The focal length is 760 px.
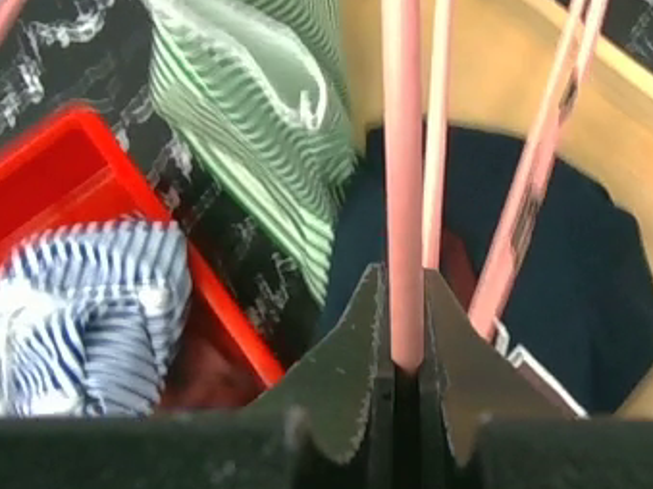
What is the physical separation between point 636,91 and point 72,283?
16.49 inches

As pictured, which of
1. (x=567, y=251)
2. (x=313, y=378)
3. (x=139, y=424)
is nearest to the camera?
(x=139, y=424)

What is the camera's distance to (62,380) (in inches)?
18.22

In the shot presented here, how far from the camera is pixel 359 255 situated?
0.475 m

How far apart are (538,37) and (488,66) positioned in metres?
0.047

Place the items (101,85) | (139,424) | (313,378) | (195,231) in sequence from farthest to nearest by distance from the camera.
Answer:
(101,85), (195,231), (313,378), (139,424)

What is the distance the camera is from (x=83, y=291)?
50.0 cm

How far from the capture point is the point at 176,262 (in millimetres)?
508

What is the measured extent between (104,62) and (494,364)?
64.7 centimetres

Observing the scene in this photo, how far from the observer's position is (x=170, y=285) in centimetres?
49.9

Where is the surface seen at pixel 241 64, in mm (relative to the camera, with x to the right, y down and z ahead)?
(-36, -77, 321)

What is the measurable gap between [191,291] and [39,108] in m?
0.262

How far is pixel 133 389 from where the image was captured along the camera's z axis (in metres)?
0.474

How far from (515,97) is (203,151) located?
25.9 cm

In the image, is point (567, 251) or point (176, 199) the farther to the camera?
point (176, 199)

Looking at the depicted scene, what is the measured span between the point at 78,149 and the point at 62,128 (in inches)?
1.05

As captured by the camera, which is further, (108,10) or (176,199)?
(108,10)

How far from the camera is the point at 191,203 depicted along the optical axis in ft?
2.060

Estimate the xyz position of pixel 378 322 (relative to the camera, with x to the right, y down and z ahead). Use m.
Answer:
(0.008, 0.011, 0.109)

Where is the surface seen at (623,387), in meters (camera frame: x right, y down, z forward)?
(0.184, 0.090, 0.459)

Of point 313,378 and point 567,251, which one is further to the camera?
point 567,251

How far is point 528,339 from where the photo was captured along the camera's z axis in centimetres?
47.0

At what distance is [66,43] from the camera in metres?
0.689
